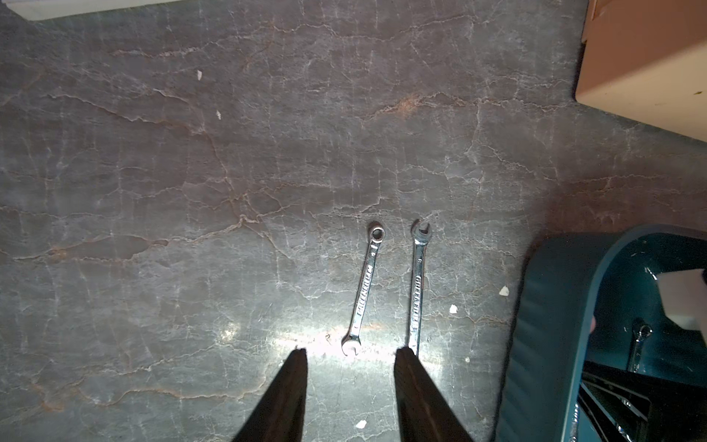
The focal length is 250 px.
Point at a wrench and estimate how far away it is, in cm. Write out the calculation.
Pixel: (376, 234)
Edges: (349, 355), (376, 223)
Size in pixels = sqrt((376 - 349)^2 + (355 - 223)^2) = 135 px
Physical size: about 10.3 cm
Depth = focal length * physical size / size in pixels = 250 * 10.3 / 135 = 19.1 cm
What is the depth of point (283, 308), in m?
0.193
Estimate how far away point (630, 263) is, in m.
0.229
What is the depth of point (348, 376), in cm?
20.1
